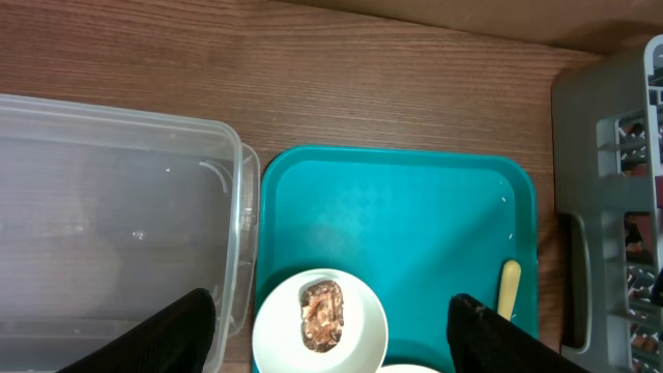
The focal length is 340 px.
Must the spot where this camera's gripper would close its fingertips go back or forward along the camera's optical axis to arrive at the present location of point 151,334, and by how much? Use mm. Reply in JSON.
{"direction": "back", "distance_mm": 28}

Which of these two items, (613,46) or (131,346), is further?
(613,46)

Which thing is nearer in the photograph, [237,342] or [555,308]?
[237,342]

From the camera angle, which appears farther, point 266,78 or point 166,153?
point 266,78

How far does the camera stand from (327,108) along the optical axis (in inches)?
14.14

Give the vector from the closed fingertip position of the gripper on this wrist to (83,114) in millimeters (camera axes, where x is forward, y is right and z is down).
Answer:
(131, -168, -83)

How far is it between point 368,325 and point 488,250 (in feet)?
0.540

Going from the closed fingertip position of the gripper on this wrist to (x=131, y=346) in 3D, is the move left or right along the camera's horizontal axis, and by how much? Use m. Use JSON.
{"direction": "left", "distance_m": 0.036}

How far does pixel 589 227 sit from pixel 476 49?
0.234 metres

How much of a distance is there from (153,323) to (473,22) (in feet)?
1.373

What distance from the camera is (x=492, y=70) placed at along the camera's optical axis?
0.395 metres

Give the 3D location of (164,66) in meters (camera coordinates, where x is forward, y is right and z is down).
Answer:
(0.334, -0.168, -0.120)

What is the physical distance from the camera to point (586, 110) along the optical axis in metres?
0.363

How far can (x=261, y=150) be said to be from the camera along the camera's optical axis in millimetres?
345

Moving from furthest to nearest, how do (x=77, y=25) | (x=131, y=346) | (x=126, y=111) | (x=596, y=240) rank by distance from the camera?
1. (x=596, y=240)
2. (x=77, y=25)
3. (x=126, y=111)
4. (x=131, y=346)

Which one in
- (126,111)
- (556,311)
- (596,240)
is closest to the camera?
(126,111)

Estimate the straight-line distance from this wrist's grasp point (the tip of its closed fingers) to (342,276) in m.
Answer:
0.221

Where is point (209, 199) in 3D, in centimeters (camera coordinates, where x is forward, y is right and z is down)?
(32.9, -12.0, 1.2)

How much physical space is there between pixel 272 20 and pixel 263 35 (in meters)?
0.020

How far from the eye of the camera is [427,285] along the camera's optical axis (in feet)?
1.183

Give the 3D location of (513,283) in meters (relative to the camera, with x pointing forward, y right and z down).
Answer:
(0.368, 0.199, 0.106)

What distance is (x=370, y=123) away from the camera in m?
0.366

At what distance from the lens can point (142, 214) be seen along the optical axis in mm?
319

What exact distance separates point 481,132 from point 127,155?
1.229 feet

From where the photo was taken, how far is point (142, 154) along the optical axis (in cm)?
32.2

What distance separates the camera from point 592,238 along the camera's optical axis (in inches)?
13.90

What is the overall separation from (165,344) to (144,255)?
0.939 feet
